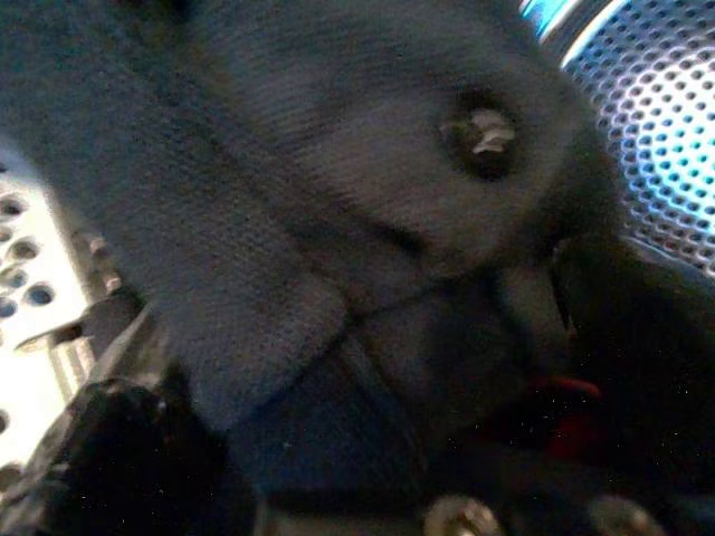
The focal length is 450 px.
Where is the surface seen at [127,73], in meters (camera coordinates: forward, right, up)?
(0.061, -0.031, 0.025)

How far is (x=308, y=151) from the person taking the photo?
0.061 m

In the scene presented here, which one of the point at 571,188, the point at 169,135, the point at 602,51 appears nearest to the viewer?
the point at 169,135

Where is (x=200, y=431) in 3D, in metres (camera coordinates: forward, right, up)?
(0.063, -0.022, -0.024)

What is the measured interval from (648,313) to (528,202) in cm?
2.6

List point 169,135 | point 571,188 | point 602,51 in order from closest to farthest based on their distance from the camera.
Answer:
point 169,135
point 571,188
point 602,51

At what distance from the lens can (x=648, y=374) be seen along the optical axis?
0.234ft

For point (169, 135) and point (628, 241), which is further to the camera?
point (628, 241)

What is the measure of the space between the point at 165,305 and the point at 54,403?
5.5 cm

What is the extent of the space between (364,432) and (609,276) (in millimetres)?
52

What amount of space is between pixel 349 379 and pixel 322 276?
0.59 inches

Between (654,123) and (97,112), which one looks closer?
(97,112)

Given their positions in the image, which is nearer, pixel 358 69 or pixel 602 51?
pixel 358 69

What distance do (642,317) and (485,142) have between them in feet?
0.126

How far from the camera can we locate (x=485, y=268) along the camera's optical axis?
7.5 cm

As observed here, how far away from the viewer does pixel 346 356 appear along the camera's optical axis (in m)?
0.064

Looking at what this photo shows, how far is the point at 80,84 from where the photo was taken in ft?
0.197

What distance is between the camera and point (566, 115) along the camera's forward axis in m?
0.077

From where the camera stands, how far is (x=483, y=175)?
0.069 metres

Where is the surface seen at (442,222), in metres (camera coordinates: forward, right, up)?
(0.068, 0.013, 0.006)

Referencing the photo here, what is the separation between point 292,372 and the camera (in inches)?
2.41

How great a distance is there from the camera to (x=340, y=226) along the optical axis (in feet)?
0.208
